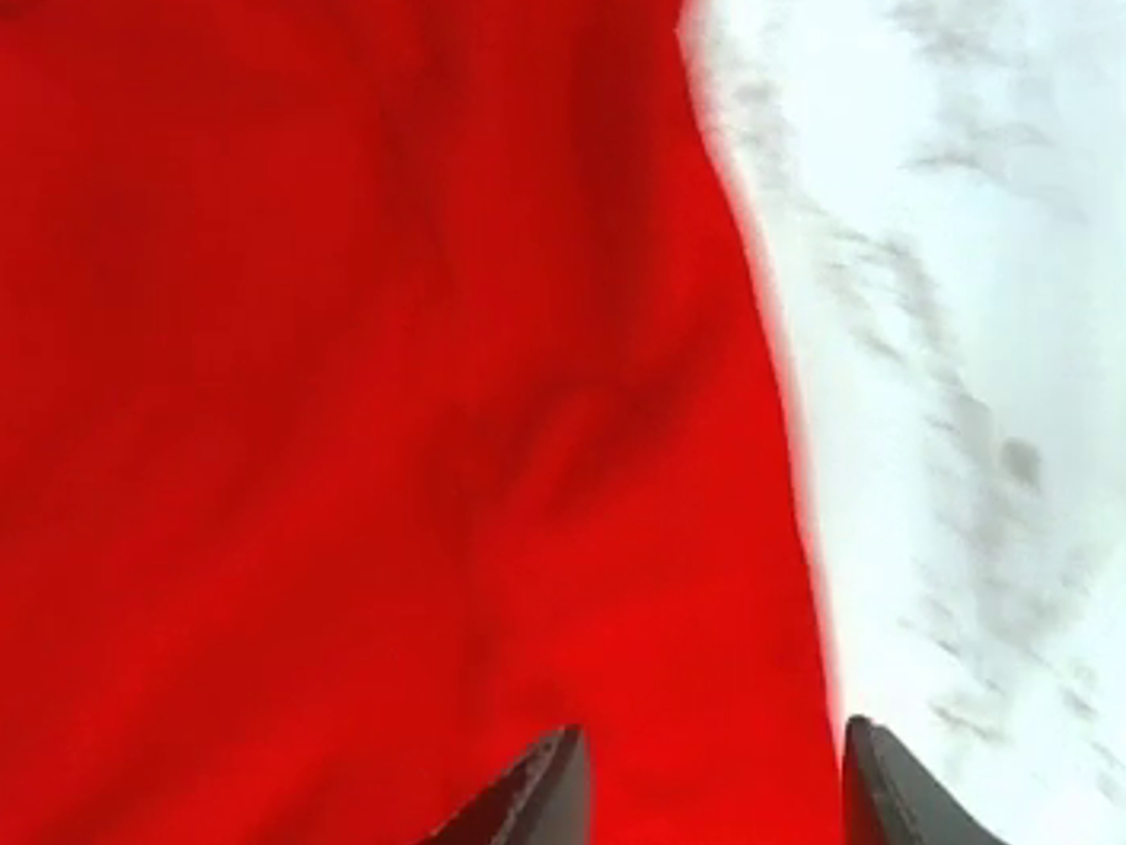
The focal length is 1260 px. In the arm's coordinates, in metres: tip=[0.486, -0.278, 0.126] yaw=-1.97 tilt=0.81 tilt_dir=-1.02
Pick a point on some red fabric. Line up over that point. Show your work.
Red fabric: pixel (234, 390)
Where the gripper would land: (414, 574)
Error right in the image ≈ -0.030 m
Error up in the image ≈ 0.037 m
Image right, in the arm's axes = (cos(yaw), sin(yaw)) = (cos(-1.97), sin(-1.97)) = (-0.389, -0.921)
Image up, in the arm's axes = (-sin(yaw), cos(yaw)) = (0.921, -0.389)
Move = error right · image right + error up · image up = -0.030 · (-0.389, -0.921) + 0.037 · (0.921, -0.389) = (0.046, 0.013) m
Target = tip + move = (0.486, -0.278) + (0.046, 0.013) = (0.532, -0.265) m
Length of the move = √(0.046² + 0.013²) = 0.048 m
Lined up before the move (within 0.02 m)? 0.048 ≥ 0.02, so no
